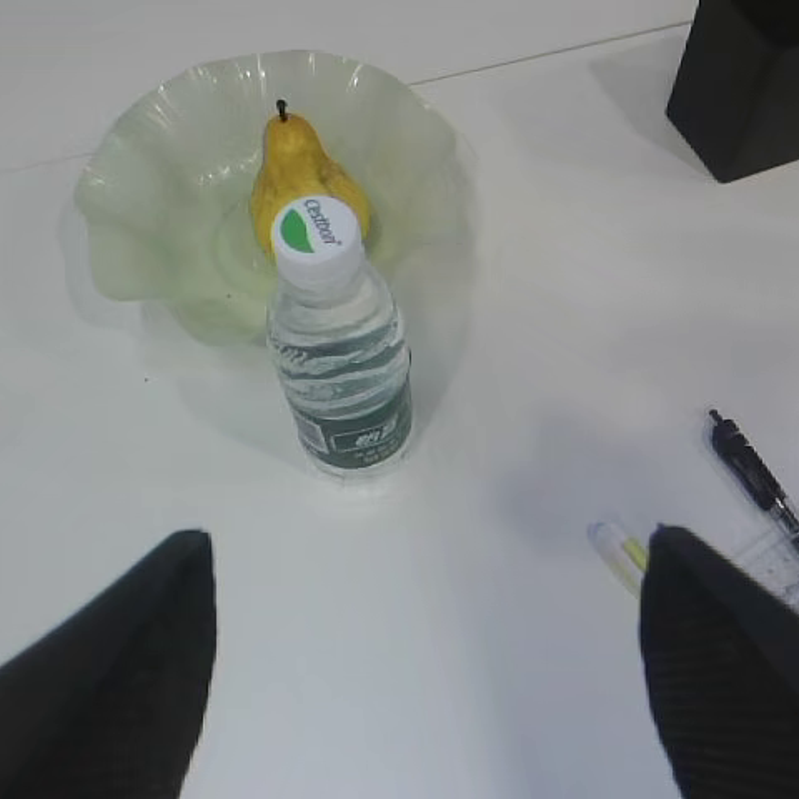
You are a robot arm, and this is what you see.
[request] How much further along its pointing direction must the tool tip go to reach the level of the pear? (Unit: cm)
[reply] 35.1 cm
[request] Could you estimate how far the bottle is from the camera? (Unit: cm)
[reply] 31.4 cm
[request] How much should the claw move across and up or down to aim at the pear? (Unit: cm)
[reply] 6.6 cm left; 1.5 cm up
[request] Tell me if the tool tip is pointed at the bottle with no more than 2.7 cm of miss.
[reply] no
